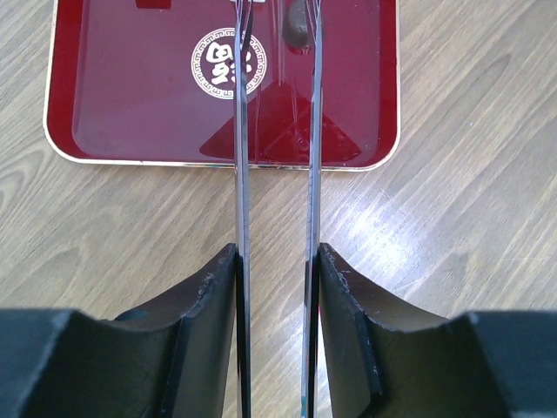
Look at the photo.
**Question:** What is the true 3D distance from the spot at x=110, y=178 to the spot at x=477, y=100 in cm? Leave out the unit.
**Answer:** 28

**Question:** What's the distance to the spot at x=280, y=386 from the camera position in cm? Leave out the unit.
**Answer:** 23

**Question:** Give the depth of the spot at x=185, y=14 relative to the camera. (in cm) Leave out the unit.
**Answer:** 25

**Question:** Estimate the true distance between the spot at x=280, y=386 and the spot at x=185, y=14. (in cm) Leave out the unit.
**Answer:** 28

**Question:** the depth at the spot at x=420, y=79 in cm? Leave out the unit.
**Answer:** 26

